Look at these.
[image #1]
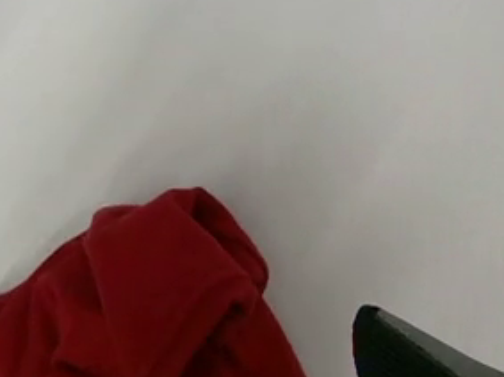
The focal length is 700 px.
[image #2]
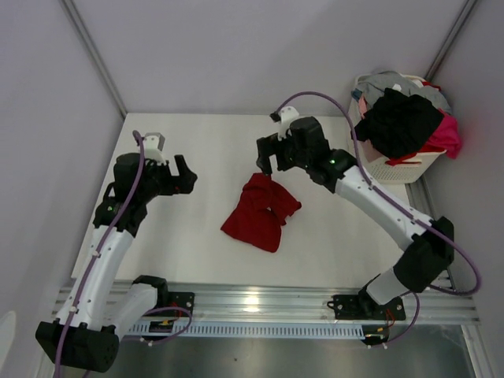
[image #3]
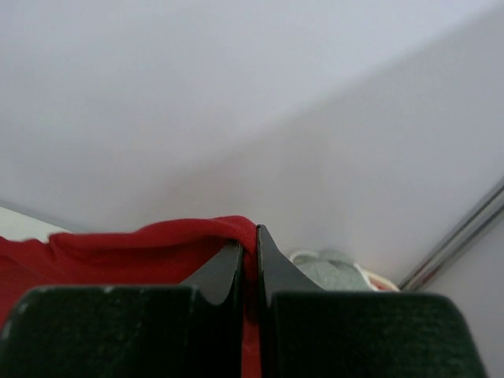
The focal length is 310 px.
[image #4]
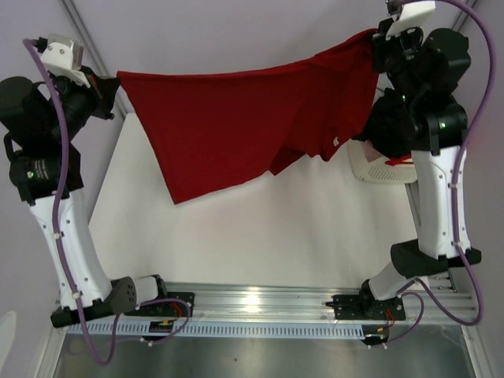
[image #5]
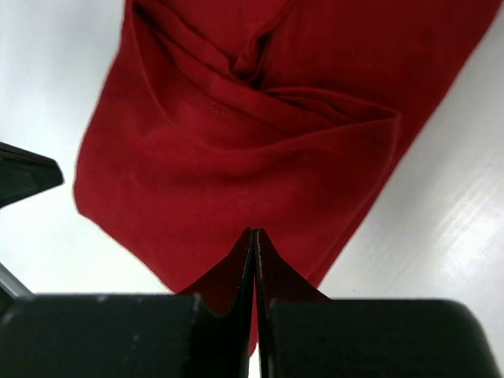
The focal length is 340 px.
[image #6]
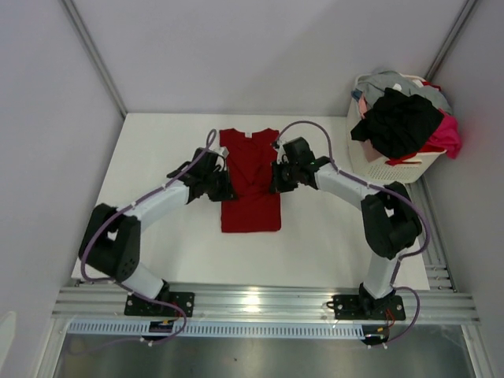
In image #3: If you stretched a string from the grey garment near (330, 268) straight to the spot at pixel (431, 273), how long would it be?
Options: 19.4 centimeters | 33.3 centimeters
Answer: 19.4 centimeters
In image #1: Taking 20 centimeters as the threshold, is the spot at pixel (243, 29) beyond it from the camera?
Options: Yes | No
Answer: Yes
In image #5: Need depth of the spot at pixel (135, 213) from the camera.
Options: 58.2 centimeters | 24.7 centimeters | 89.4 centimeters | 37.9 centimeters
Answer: 24.7 centimeters
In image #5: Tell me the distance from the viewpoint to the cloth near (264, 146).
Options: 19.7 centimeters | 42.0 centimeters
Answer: 19.7 centimeters
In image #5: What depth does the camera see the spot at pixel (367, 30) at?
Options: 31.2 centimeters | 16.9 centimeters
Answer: 16.9 centimeters
